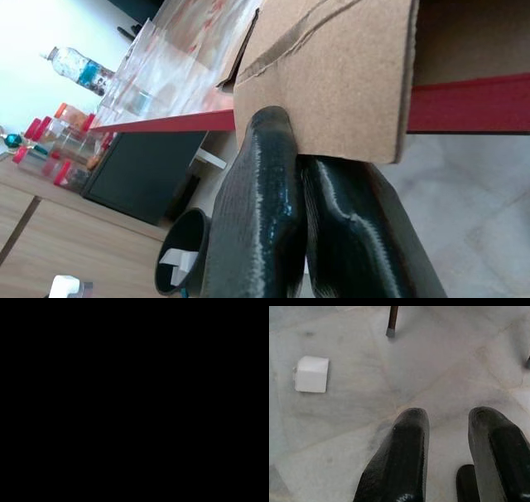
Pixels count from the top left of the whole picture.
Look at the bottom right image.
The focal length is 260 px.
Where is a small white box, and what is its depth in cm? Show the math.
Position in the image: (311, 372)
Edge pixels: (309, 392), (313, 356)
Size in pixels = √((313 - 309)² + (392 - 356)²) = 36 px
Physical size ≈ 10.7 cm
Distance from the camera = focal length · physical size / size in pixels = 260 · 10.7 / 36 = 77.3 cm
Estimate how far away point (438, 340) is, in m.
0.757
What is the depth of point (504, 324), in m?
0.758
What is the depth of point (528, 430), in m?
0.684
